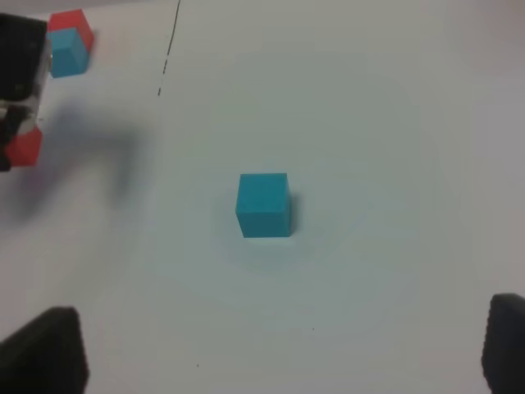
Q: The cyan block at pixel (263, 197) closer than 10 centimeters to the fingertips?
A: no
